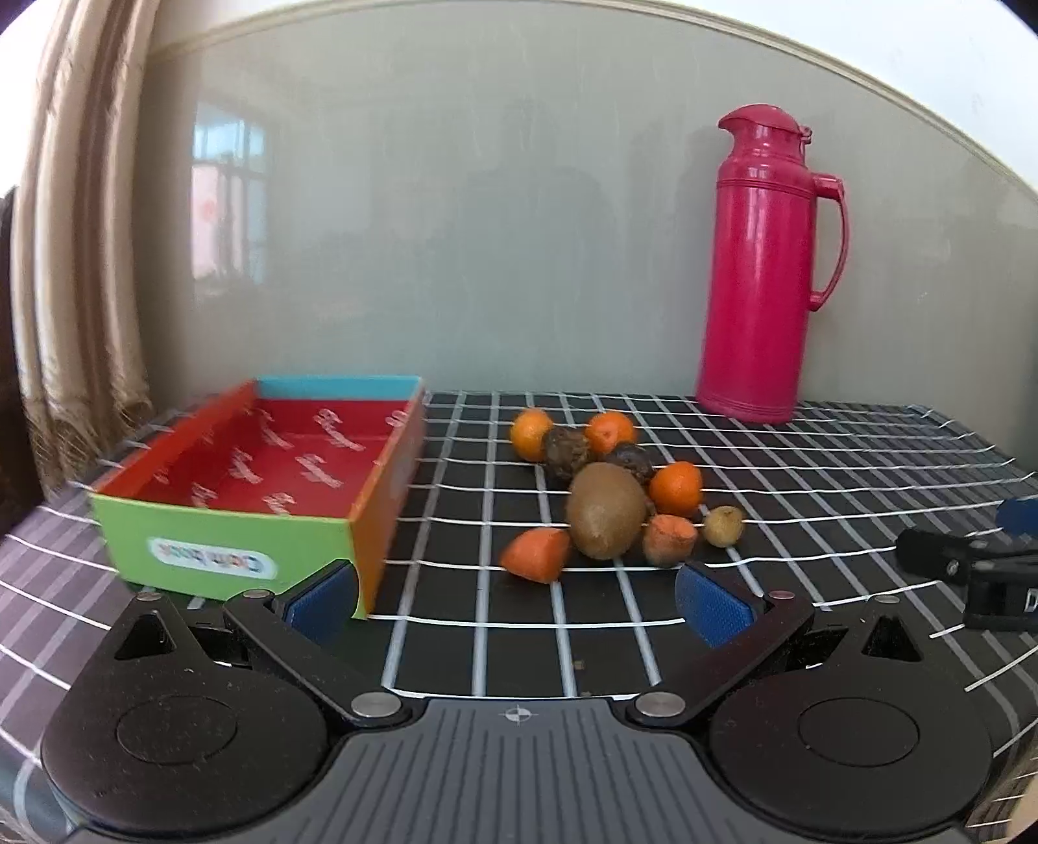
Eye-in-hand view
**Which border of the image, right or left, is farther from the tall pink thermos jug?**
left

**Printing this photo line by line beginning at the top, would the kiwi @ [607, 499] start printing later than the tall pink thermos jug?**
yes

**If the arm reached for the image centre instead of the tall pink thermos jug, which way would it be off from the tall pink thermos jug, right or left?**
left

**At a constant speed, which of the tall pink thermos jug or the kiwi would the camera reach later if heading straight for it?**
the tall pink thermos jug

